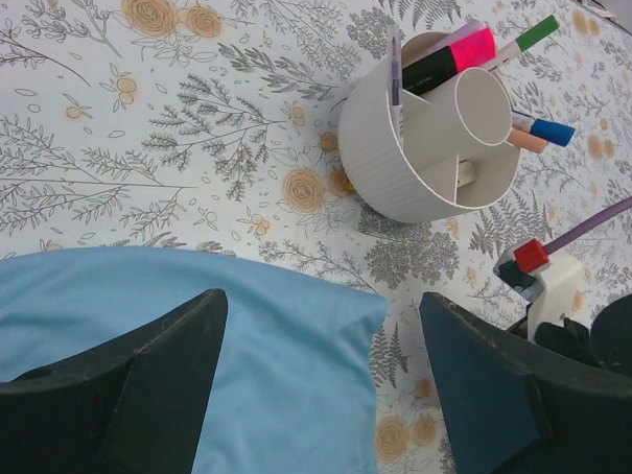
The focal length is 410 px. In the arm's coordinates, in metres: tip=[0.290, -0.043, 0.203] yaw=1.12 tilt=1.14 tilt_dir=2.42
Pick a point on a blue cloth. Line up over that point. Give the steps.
Blue cloth: at (290, 418)
Spot straight below the gripper: (202, 314)
Offset right in the picture ≈ 0.066 m
Offset up in the picture ≈ -0.076 m
Picture right, in the arm's axes = (cos(yaw), sin(yaw)) = (cos(1.12), sin(1.12)) = (0.436, 0.900)
Picture up, in the arm's axes = (-sin(yaw), cos(yaw)) = (-0.900, 0.436)
Move = offset right × picture right + offset up × picture up = 0.066 × (0.436, 0.900) + (-0.076) × (-0.900, 0.436) = (0.097, 0.026) m
Goal = tip + move = (0.290, -0.043) + (0.097, 0.026) = (0.387, -0.017) m
Distance to move = √(0.097² + 0.026²) = 0.100 m
Lined up before the move (within 0.02 m)? 0.100 ≥ 0.02, so no
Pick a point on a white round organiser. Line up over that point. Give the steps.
White round organiser: at (458, 121)
Spot straight below the gripper: (202, 314)
Offset right in the picture ≈ 0.144 m
Offset up in the picture ≈ 0.137 m
Picture right, in the arm's axes = (cos(yaw), sin(yaw)) = (cos(1.12), sin(1.12)) = (0.436, 0.900)
Picture up, in the arm's axes = (-sin(yaw), cos(yaw)) = (-0.900, 0.436)
Move = offset right × picture right + offset up × picture up = 0.144 × (0.436, 0.900) + 0.137 × (-0.900, 0.436) = (-0.061, 0.189) m
Goal = tip + move = (0.290, -0.043) + (-0.061, 0.189) = (0.229, 0.146) m
Distance to move = √((-0.061)² + 0.189²) = 0.199 m
Lined up before the move (within 0.02 m)? 0.199 ≥ 0.02, so no
